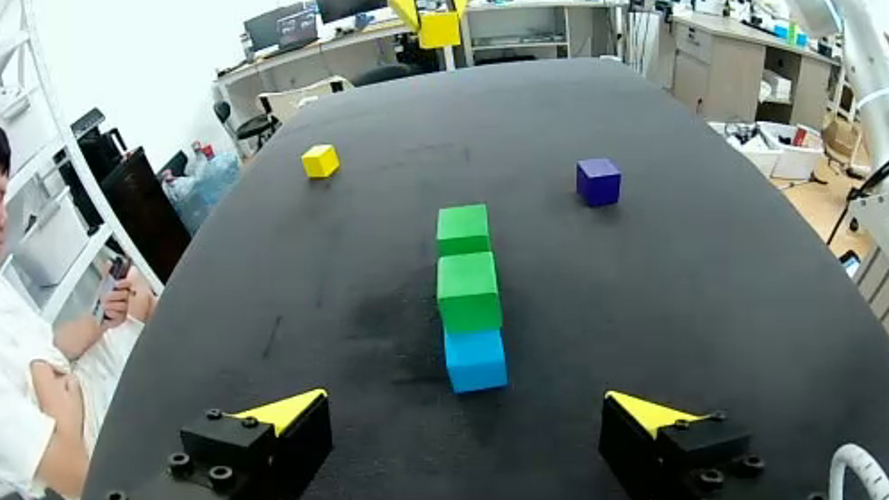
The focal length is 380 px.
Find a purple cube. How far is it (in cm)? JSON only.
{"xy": [598, 179], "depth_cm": 29.7}
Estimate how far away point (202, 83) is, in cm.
198.8
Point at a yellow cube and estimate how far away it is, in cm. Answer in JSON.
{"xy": [322, 161], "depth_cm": 41.5}
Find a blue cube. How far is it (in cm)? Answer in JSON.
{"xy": [475, 358], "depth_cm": 19.0}
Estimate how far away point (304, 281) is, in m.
0.297
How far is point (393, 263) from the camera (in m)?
0.298
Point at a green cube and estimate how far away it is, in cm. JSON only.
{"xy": [468, 300], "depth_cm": 18.5}
